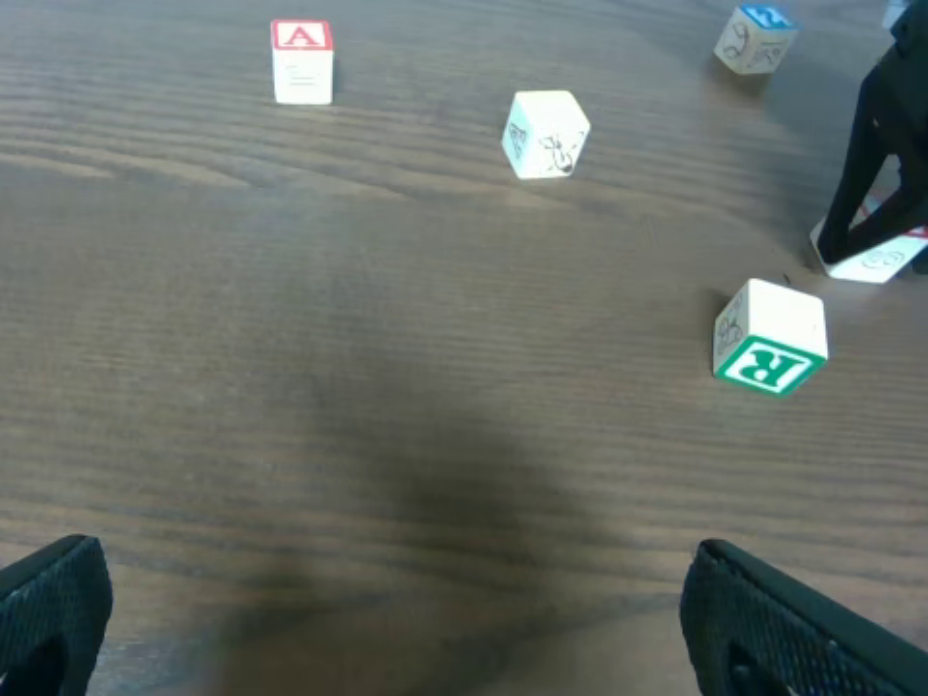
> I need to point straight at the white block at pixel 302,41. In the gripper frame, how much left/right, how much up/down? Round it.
Left 4 centimetres, up 7 centimetres
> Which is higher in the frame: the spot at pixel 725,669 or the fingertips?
The fingertips
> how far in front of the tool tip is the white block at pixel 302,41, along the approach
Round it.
28 centimetres
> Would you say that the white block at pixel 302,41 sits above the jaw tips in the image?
Yes
